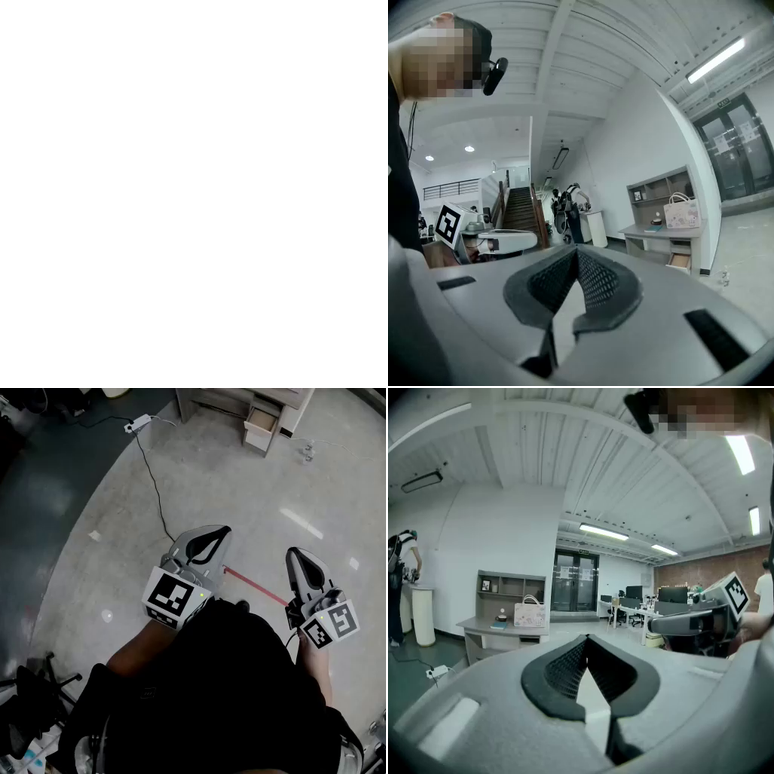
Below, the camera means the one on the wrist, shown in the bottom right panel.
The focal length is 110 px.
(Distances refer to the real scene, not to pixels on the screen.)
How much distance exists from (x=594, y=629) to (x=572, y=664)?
3.463 metres

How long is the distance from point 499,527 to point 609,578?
3.958m

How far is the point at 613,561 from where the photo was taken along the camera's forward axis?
4.629m

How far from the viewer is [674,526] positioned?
2229 mm

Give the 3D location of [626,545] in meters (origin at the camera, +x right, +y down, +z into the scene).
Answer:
(1.551, -1.233, 3.610)

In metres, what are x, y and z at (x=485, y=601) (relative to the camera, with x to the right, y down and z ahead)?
(-1.263, 0.274, 1.264)

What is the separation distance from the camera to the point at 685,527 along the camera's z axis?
2.110m

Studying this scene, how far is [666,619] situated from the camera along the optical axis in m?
0.146

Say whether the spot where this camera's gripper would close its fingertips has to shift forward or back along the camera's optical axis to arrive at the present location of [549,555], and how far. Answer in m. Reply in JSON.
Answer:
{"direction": "forward", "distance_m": 1.436}

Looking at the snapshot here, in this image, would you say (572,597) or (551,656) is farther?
(572,597)

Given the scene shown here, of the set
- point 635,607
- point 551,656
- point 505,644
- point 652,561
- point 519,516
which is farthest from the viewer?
point 652,561

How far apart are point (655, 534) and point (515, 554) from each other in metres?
3.538

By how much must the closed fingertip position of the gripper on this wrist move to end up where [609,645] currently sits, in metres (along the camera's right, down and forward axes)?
(0.007, -0.001, -0.028)

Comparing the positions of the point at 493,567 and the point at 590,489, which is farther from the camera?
the point at 590,489

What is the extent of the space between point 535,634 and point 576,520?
242.1 cm

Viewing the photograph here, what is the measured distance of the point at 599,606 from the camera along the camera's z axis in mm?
4294

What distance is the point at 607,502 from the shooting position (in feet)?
6.439

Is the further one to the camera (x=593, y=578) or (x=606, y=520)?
(x=593, y=578)

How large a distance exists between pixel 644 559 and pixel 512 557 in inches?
192.36

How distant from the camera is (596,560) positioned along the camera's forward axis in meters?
4.470

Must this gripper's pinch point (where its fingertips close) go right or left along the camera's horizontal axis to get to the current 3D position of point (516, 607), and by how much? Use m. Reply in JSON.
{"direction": "left", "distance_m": 0.732}

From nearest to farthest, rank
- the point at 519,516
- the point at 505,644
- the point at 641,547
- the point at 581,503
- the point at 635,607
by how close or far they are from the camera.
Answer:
the point at 505,644 < the point at 519,516 < the point at 581,503 < the point at 635,607 < the point at 641,547

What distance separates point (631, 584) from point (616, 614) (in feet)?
5.955

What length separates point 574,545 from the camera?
3882 mm

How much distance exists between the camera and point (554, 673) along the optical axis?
0.204 feet

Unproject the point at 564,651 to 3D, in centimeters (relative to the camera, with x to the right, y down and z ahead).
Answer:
(-1.3, 5.2, 7.7)

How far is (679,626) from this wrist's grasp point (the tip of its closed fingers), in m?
0.136
